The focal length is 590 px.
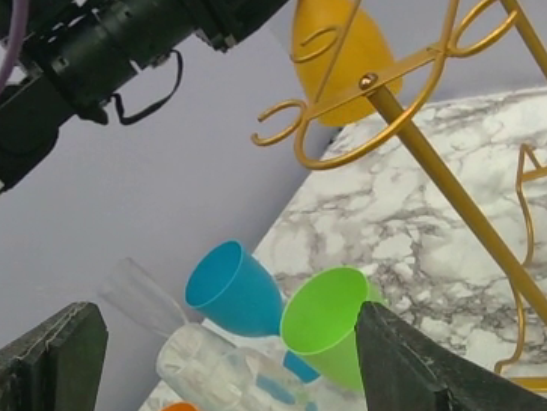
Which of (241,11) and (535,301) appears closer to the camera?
(535,301)

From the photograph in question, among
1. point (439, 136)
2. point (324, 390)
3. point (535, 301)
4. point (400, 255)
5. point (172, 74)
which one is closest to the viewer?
point (535, 301)

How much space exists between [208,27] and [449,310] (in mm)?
364

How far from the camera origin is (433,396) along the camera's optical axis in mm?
84

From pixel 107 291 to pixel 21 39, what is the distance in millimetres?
323

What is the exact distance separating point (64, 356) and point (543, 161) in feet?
2.12

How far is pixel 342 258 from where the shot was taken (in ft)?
2.52

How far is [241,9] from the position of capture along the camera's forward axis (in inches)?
17.87

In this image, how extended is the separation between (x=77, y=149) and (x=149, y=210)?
0.14m

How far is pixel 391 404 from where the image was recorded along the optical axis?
10.9cm

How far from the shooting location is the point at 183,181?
0.90m

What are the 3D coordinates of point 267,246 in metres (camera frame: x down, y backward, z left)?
(0.063, -0.910, 0.010)

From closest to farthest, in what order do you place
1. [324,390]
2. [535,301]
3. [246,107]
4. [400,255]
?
[535,301], [324,390], [400,255], [246,107]

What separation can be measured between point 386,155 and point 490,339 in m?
0.38

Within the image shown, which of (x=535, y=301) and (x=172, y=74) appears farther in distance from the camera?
(x=172, y=74)

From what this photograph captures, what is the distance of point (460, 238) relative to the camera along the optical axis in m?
0.66

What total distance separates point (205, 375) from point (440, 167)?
0.27 metres

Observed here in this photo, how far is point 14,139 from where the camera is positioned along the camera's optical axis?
1.326 ft

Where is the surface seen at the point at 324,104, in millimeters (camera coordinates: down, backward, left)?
(-51, -305, -26)

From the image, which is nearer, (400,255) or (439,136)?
(400,255)

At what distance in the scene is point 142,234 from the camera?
0.87 metres

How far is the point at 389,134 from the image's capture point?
24.0cm

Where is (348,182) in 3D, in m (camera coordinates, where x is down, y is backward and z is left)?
(-0.033, -0.886, -0.111)
